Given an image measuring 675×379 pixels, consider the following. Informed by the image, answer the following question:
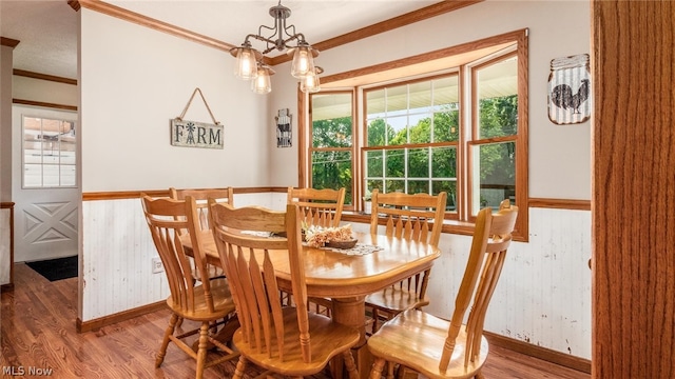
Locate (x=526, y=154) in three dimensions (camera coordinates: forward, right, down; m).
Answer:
(2.29, 1.23, -0.23)

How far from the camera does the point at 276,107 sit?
3.87m

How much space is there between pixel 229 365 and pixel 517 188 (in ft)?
7.05

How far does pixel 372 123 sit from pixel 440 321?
222 cm

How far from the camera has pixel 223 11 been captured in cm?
279

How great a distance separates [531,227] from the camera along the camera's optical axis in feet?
7.51

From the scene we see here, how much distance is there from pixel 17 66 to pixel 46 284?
8.70 ft

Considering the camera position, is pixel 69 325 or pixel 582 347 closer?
pixel 582 347

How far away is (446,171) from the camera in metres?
2.97

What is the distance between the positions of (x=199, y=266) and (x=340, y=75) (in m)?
2.29

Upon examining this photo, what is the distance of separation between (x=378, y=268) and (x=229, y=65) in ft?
9.51

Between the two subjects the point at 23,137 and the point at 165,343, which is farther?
the point at 23,137

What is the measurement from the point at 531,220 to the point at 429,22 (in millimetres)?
1657

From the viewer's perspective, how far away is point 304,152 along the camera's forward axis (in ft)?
12.0

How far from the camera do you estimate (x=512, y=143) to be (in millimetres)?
2508

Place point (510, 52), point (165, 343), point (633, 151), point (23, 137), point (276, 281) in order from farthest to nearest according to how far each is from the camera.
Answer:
point (23, 137)
point (510, 52)
point (165, 343)
point (276, 281)
point (633, 151)

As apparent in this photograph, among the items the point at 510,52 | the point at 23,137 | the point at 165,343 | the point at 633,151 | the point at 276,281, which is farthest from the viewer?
the point at 23,137

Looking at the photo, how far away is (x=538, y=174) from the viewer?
2254 mm

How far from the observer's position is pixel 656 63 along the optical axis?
406 millimetres

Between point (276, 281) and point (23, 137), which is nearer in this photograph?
point (276, 281)

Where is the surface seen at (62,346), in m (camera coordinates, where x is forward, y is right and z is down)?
(2.34, -1.82, 1.04)

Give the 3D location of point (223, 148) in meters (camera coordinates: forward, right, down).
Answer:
(3.54, -1.15, -0.41)

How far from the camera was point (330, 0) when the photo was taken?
262cm
